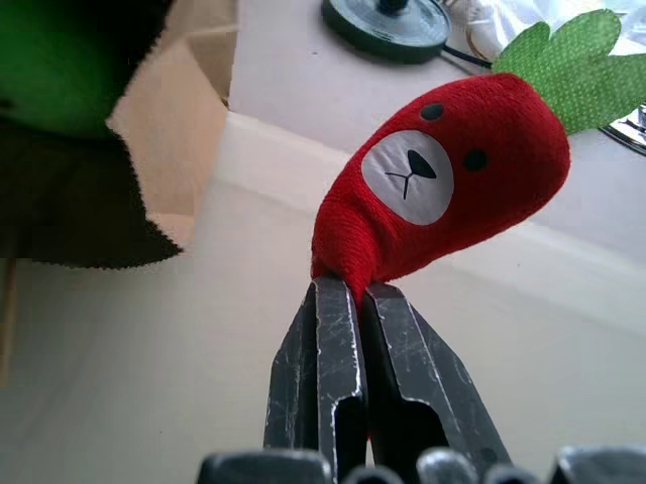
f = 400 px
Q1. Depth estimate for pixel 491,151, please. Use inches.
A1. Roughly 3.6 inches from the viewpoint.

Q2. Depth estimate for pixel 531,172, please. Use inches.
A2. Roughly 3.6 inches from the viewpoint.

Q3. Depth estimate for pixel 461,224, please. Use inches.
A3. Roughly 3.9 inches from the viewpoint.

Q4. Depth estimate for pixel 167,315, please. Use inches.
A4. Roughly 6.4 inches from the viewpoint.

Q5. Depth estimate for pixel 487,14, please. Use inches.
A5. Roughly 12.7 inches from the viewpoint.

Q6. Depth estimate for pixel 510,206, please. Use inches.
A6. Roughly 3.8 inches from the viewpoint.

